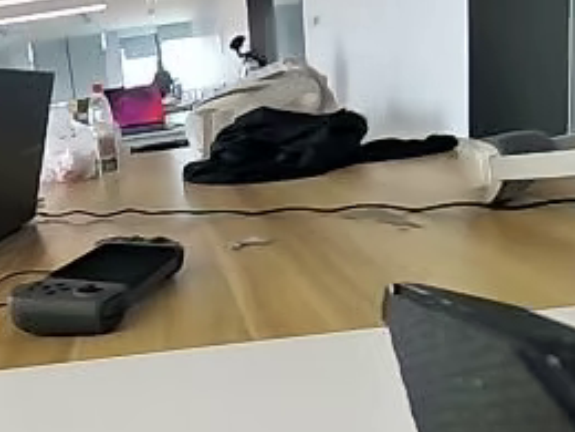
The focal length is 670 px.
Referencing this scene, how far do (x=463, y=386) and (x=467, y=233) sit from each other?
2.082 ft

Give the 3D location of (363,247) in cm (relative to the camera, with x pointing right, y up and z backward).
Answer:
(7.2, -3.1, -68.4)

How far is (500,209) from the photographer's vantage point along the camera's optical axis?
2.558 ft

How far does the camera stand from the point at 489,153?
76.2 centimetres

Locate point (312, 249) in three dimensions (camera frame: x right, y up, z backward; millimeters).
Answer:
(24, -34, -692)

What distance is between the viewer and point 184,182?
1255 mm

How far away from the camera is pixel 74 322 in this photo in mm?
476

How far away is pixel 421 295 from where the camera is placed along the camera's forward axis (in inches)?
3.68

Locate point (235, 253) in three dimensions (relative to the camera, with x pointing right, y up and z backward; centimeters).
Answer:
(-5.4, -3.9, -70.0)

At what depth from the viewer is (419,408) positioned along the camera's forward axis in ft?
0.306

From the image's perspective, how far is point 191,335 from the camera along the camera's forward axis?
0.481 metres

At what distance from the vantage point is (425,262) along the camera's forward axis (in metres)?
0.615

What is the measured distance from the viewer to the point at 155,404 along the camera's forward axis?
0.370 m

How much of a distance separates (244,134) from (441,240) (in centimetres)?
74.5
